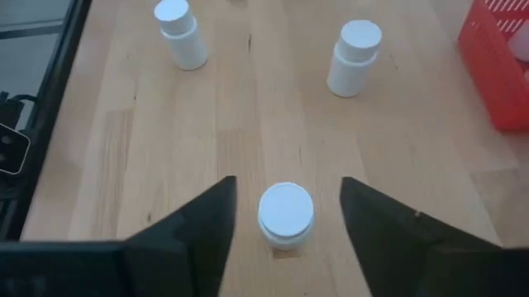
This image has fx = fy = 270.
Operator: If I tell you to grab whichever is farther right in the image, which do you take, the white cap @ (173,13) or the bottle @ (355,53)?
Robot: the bottle
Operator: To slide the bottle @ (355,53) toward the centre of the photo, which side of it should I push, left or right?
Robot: right
